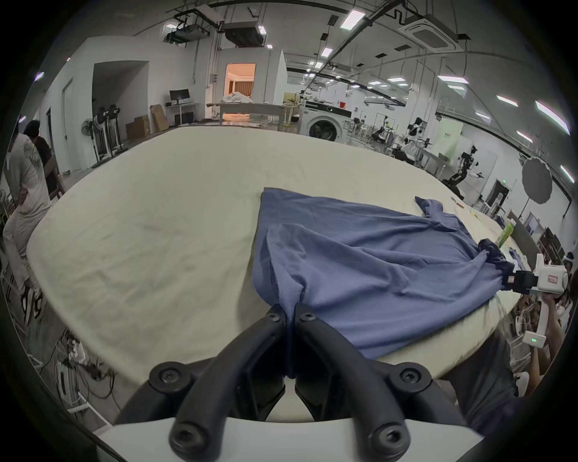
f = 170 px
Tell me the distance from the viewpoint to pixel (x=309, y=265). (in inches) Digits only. 6.4
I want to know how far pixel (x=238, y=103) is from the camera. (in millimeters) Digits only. 1525
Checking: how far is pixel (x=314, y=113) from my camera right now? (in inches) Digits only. 66.4
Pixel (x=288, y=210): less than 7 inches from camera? no
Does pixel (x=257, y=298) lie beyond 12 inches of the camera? no
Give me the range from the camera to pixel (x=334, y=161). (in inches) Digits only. 23.2
